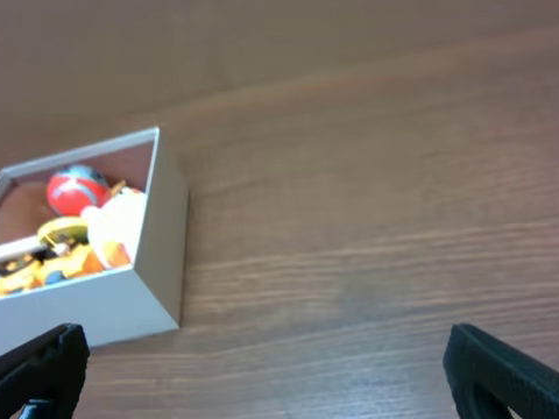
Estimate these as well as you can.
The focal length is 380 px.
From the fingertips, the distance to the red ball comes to 34.0 centimeters.
